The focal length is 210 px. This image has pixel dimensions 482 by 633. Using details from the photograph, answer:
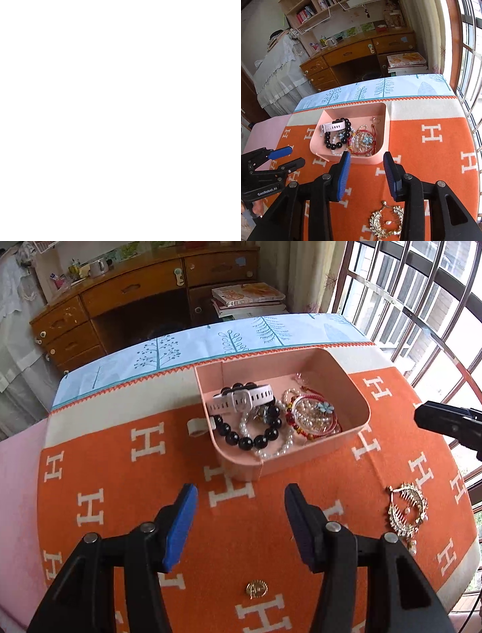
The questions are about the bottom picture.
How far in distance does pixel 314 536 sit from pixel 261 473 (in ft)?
0.408

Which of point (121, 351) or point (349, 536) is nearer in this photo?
point (349, 536)

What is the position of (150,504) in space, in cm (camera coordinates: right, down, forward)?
(-9.5, 7.2, 19.4)

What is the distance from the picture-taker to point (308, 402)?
241 millimetres

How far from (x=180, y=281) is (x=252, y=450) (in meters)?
0.884

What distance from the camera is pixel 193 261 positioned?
2.034 ft

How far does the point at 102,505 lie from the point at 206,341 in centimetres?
29.8

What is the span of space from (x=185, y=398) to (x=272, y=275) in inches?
32.09

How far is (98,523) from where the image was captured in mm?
178

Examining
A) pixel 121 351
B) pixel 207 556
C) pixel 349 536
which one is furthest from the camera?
pixel 121 351

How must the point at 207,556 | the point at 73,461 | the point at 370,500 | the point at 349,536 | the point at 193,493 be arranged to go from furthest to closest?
the point at 73,461 → the point at 370,500 → the point at 207,556 → the point at 193,493 → the point at 349,536

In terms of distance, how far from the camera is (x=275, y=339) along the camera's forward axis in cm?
32.5

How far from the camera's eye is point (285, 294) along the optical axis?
0.669 meters

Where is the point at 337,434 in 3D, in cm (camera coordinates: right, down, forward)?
(9.1, -0.1, 17.9)

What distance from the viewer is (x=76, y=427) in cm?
23.9

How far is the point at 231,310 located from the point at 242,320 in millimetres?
362

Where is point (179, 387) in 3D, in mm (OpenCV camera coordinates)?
(-84, -69, 270)

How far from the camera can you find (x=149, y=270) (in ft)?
1.912

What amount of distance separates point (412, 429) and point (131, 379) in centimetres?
45.0

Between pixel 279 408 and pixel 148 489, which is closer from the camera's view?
pixel 148 489

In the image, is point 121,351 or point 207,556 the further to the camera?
point 121,351

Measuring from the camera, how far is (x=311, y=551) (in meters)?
0.067

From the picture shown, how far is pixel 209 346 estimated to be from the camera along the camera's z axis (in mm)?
316
